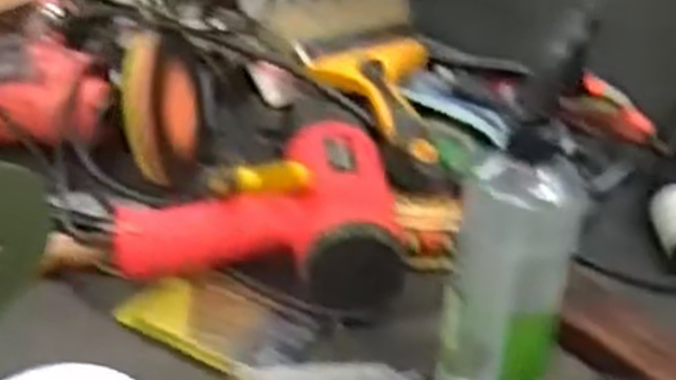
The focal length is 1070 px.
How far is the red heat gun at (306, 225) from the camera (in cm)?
74.3
